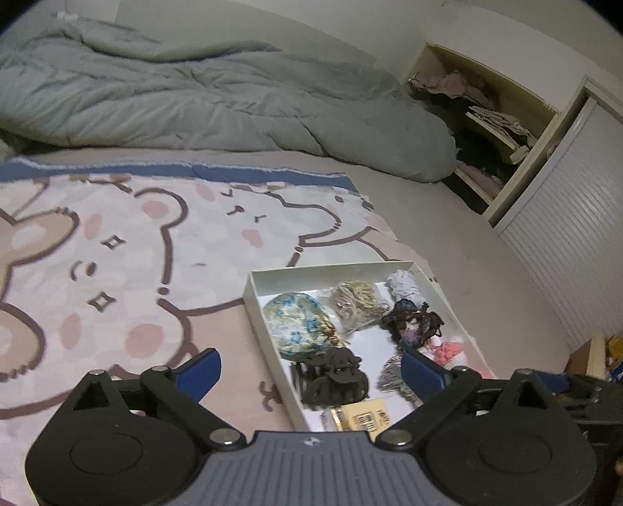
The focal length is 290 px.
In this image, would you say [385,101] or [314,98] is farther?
[385,101]

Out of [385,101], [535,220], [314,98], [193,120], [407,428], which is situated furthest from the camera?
[385,101]

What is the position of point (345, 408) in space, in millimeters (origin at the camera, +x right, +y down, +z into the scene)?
(35, 132, 294)

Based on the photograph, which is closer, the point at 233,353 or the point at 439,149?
the point at 233,353

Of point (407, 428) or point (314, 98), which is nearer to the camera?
point (407, 428)

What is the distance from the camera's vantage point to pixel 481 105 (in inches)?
41.80

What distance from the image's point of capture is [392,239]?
1.959ft

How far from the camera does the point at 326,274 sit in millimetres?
419

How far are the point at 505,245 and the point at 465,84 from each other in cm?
85.1

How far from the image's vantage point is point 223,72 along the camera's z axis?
68.9 centimetres

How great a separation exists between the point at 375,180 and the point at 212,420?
90.6 centimetres

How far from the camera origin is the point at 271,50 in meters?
0.81

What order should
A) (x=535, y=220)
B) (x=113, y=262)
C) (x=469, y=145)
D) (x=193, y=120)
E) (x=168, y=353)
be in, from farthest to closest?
(x=469, y=145) > (x=535, y=220) > (x=193, y=120) > (x=113, y=262) > (x=168, y=353)

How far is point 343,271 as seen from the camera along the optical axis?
1.427 ft

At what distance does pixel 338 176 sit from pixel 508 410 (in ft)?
2.48

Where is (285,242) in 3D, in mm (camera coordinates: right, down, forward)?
(-44, -72, 483)

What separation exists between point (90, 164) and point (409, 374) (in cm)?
62.8

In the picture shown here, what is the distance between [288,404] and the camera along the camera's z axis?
0.933ft

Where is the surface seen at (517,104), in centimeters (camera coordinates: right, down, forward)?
(106.6, -94.4, 101.0)

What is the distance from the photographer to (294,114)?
708 millimetres

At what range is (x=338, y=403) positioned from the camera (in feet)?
0.99

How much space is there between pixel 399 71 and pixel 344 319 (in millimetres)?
1472

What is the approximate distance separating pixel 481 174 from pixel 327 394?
1283 millimetres
